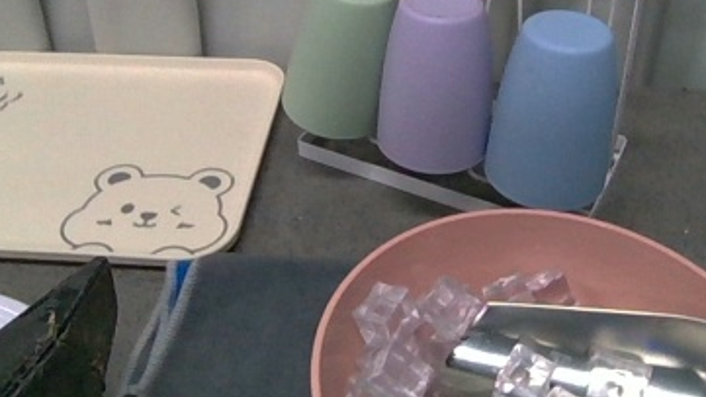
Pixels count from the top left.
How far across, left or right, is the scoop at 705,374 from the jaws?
right: 13.3 cm
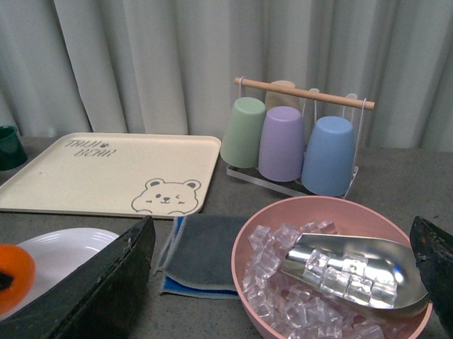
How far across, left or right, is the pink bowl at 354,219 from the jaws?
right: 12.2 cm
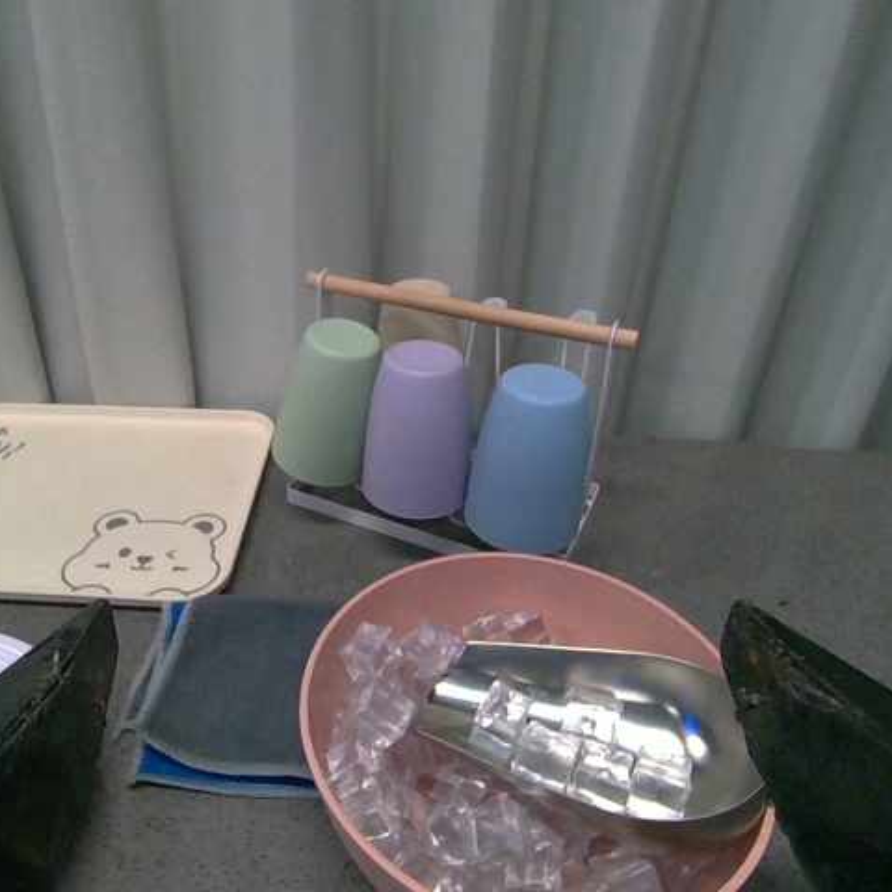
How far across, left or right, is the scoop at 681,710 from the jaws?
right: 13.5 cm
